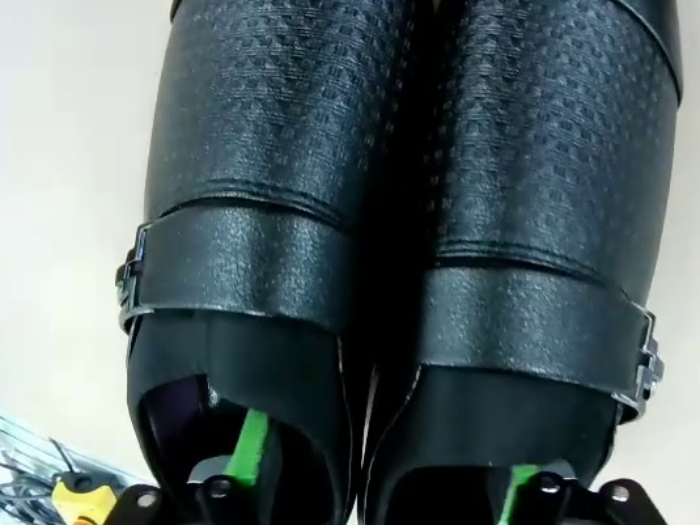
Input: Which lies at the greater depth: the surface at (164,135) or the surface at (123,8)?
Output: the surface at (123,8)
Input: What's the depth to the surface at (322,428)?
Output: 104mm
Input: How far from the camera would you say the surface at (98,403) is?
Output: 238mm
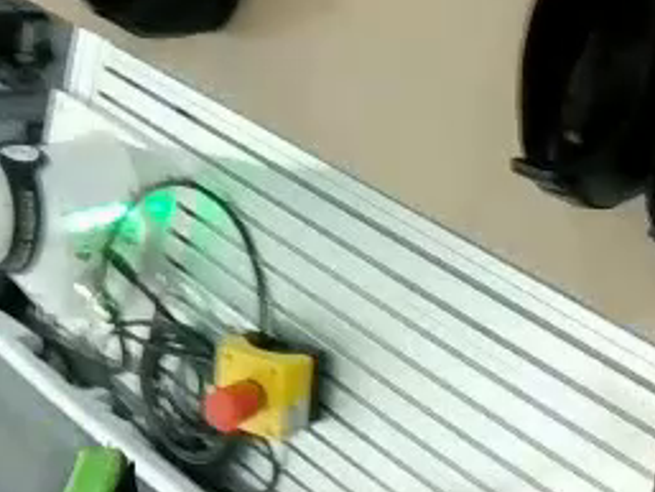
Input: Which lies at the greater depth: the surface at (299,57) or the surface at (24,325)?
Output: the surface at (24,325)
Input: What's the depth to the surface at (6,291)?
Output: 1128mm
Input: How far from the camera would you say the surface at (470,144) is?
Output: 512mm
